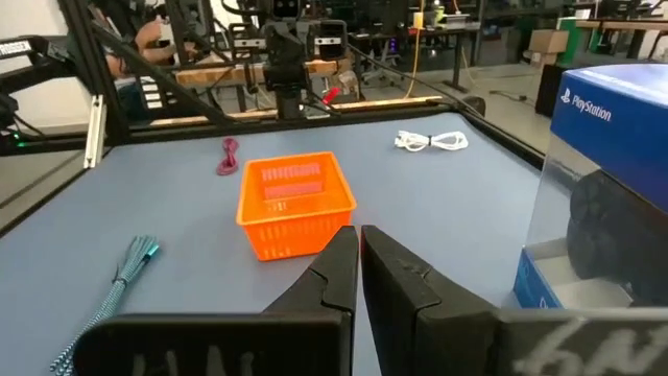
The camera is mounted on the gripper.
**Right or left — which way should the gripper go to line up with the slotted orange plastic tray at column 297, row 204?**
left

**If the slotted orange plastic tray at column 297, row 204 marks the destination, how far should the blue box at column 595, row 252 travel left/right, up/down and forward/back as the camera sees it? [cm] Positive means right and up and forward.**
[-19.4, 1.4, 24.2]

